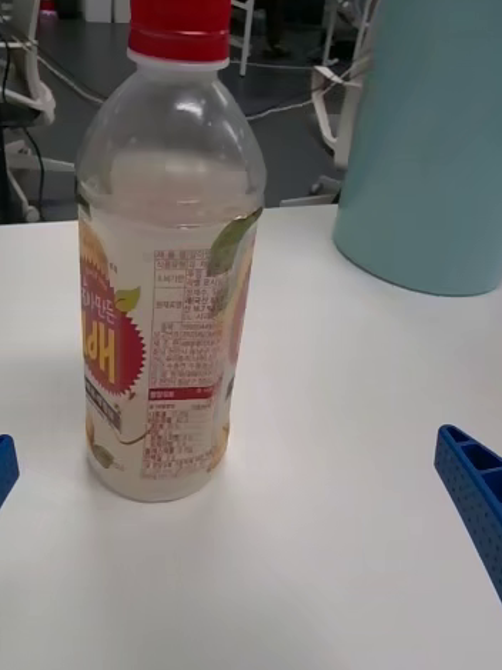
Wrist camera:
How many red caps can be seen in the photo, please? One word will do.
One
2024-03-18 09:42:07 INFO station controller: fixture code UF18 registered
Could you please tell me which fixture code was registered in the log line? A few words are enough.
Fixture code UF18
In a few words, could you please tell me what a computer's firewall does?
Filters network traffic
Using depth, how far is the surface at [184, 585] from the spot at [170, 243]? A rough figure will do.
around 14 centimeters
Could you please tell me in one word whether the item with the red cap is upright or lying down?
Upright
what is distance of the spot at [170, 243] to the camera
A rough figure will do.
around 18 centimeters
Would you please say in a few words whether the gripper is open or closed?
It is open
